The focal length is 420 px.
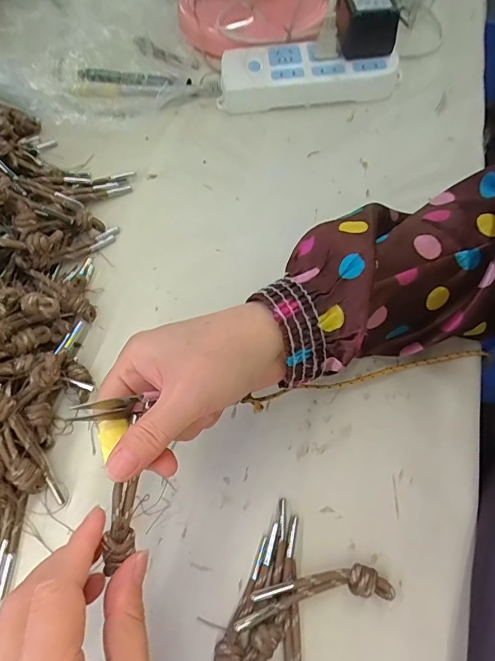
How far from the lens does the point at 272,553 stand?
0.253 meters

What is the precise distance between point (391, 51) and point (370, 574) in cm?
48.7

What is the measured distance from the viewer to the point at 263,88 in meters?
0.445

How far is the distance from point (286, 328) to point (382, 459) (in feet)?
0.415

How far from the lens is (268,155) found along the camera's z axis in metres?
0.435

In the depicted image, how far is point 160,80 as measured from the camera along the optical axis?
458 mm

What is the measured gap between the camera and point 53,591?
0.165m

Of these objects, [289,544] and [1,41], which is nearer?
[289,544]

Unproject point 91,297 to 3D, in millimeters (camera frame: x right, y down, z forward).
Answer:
(-130, -28, 352)

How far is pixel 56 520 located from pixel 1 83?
371mm

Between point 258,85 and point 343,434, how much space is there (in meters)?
0.367

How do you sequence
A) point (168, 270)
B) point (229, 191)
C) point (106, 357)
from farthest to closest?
point (229, 191) → point (168, 270) → point (106, 357)

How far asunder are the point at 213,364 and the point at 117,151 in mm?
320

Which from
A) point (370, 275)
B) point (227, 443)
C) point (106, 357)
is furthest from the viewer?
point (106, 357)

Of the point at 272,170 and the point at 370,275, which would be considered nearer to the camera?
the point at 370,275

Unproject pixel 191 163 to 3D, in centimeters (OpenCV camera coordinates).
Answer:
(-5.7, -16.9, 42.7)

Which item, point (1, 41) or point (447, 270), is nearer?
point (447, 270)

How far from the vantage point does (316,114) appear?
45.6 cm

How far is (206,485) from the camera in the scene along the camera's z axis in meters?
0.279

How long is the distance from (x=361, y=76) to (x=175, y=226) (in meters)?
0.259

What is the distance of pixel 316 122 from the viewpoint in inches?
17.70

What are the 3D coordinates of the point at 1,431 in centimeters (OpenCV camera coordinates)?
(-15.6, 6.4, 26.8)

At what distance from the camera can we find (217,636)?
24.0 centimetres
